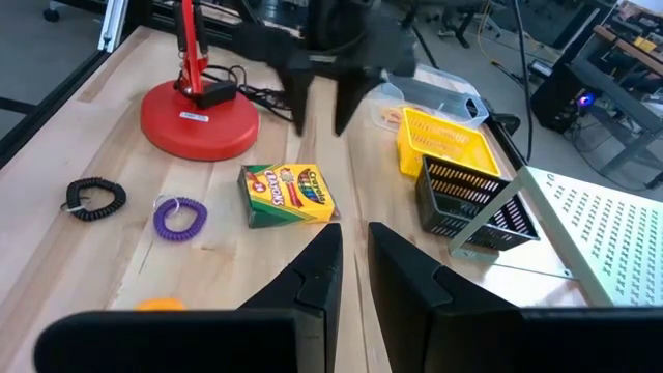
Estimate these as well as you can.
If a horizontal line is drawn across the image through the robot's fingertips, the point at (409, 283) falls below it.
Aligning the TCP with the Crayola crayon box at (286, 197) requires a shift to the left.
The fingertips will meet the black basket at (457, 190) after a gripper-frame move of 185 millimetres right, 136 millimetres down and 384 millimetres forward.
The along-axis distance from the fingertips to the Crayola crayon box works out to 257 millimetres.
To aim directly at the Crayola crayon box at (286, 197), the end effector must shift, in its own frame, down.
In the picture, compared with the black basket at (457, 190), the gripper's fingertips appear lower.
